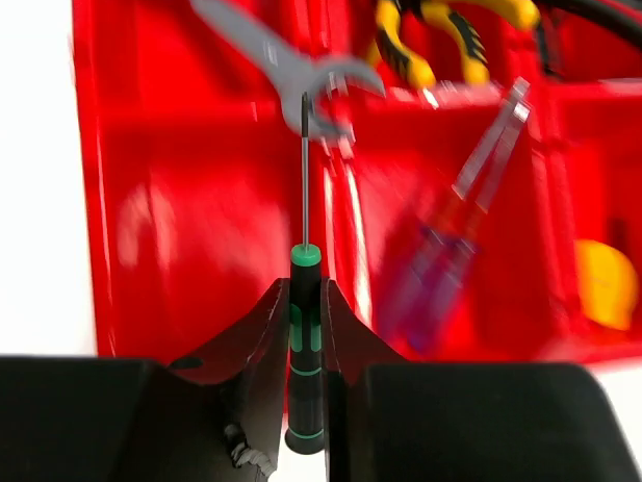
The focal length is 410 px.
The z-distance from the camera to the spot at pixel 186,9 is 11 inches.
The depth of the spot at pixel 632,132 is 11 inches.
The estimated depth of the spot at pixel 456,163 from the camera is 12 inches.
Looking through the camera, the spot at pixel 290,207 is about 11 inches away.
The z-distance from the camera to the spot at pixel 338,97 is 8 inches.
